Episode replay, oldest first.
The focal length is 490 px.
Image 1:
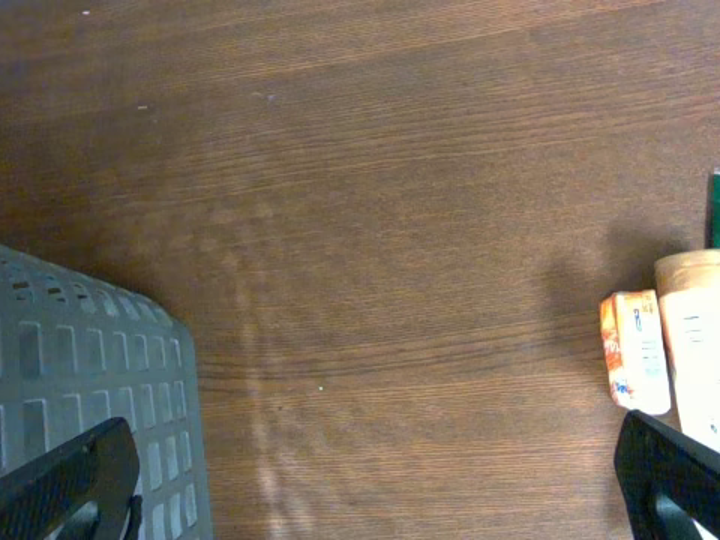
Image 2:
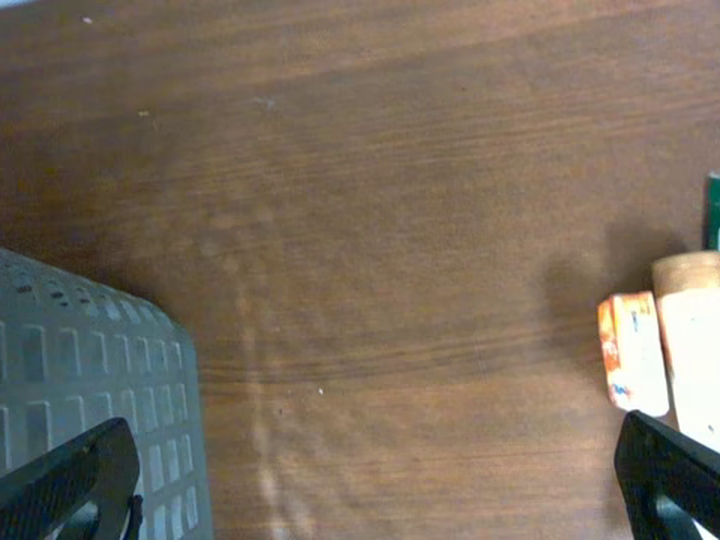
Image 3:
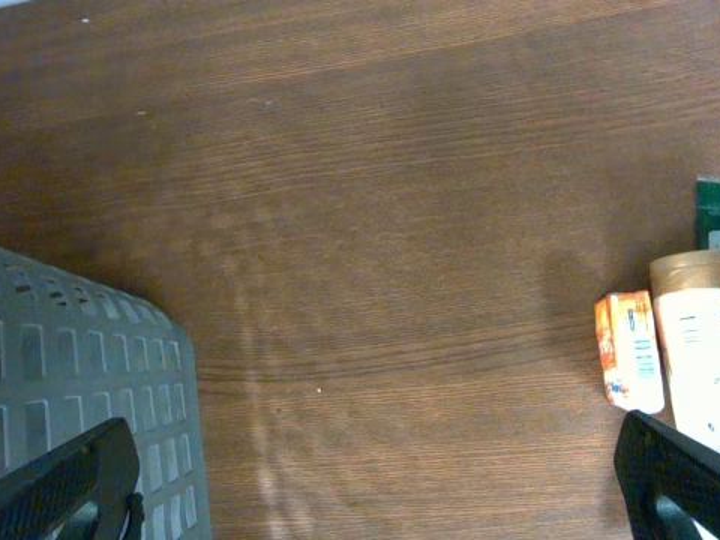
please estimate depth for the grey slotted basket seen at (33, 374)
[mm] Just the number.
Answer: 225
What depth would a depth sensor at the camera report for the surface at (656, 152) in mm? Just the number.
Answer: 366
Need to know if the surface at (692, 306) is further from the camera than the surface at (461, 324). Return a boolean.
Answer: False
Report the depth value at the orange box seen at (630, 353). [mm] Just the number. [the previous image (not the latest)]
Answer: 302
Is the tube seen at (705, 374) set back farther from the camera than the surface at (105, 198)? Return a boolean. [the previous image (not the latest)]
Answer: False
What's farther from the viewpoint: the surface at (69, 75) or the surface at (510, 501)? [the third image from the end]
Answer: surface at (69, 75)
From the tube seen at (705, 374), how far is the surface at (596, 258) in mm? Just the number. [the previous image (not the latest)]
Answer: 108
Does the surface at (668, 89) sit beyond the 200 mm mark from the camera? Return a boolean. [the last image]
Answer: True
